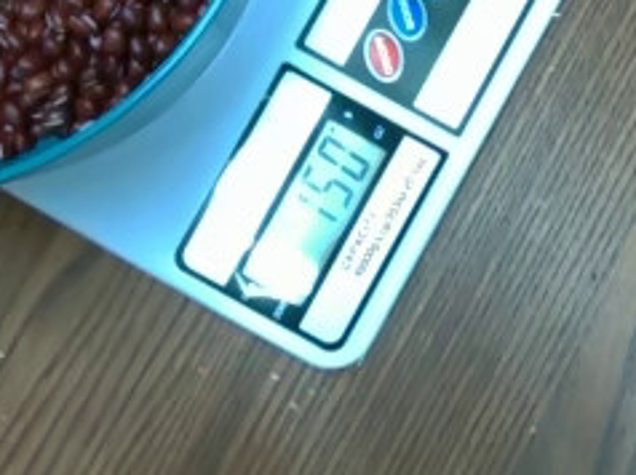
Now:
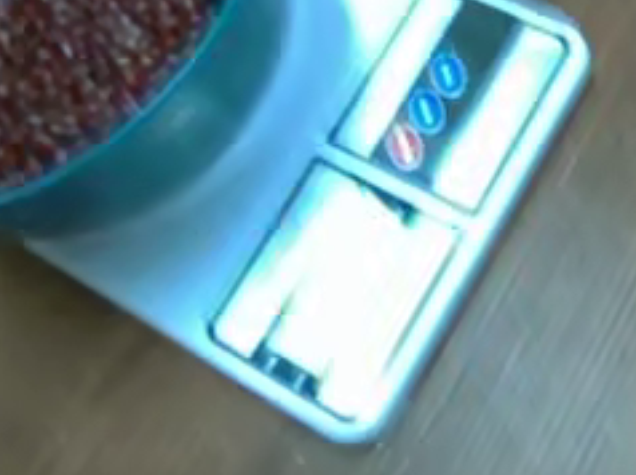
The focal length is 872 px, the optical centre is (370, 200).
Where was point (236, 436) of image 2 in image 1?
[206, 353]
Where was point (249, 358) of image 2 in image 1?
[223, 286]
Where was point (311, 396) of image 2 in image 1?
[292, 324]
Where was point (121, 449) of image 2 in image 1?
[78, 368]
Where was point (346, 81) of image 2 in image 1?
out of view
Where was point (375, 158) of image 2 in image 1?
[351, 67]
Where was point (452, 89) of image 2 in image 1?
out of view
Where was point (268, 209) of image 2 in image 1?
[231, 119]
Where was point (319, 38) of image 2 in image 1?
out of view
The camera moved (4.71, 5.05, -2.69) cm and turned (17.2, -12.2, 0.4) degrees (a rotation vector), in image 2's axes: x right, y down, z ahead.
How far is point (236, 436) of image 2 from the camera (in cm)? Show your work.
Match in image 1: (206, 353)
Lens distortion: small
With the camera's turn undone = (206, 353) rotated by (-17.2, 12.2, -0.4) degrees = (390, 643)
Parallax in y = 643 − 436 = 207 px
Pixels from centre = 643 − 200 = 443 px
Depth = (focal length × move down − pixels from centre × move ahead) / parallax = (872 × 5.05 − 443 × (-2.69)) / 207 = (4403.6 − (-1191.67)) / 207 = 5595.27 / 207 = 27.0 cm
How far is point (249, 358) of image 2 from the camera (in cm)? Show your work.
Match in image 1: (223, 286)
Lens distortion: small
With the camera's turn undone = (223, 286) rotated by (-17.2, 12.2, -0.4) degrees = (409, 565)
Parallax in y = 565 − 358 = 207 px
Pixels from centre = 565 − 200 = 365 px
Depth = (focal length × move down − pixels from centre × move ahead) / parallax = (872 × 5.05 − 365 × (-2.69)) / 207 = (4403.6 − (-981.85)) / 207 = 5385.45 / 207 = 26.0 cm
